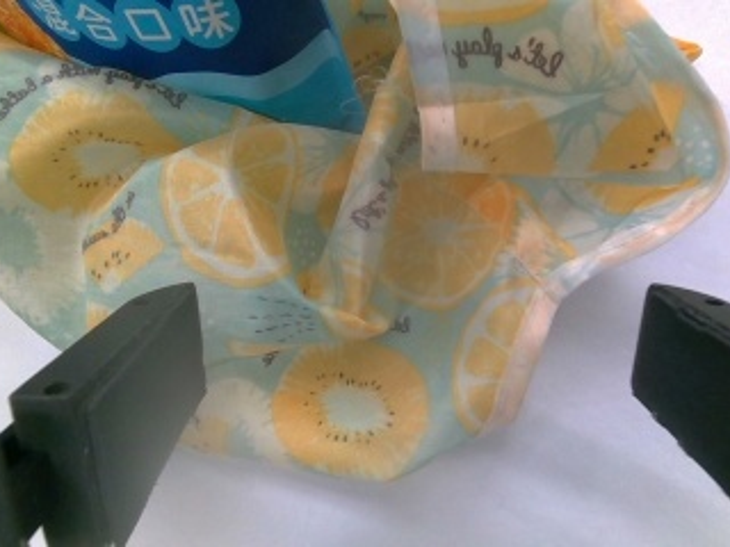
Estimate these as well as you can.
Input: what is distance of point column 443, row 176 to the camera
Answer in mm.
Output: The distance from the camera to point column 443, row 176 is 144 mm.
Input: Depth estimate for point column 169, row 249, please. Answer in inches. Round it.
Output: The depth of point column 169, row 249 is 5 in.
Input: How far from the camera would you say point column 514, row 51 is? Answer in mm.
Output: In camera coordinates, point column 514, row 51 has a depth of 119 mm.
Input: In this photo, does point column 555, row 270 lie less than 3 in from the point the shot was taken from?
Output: No.
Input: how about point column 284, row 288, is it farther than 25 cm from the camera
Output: No.
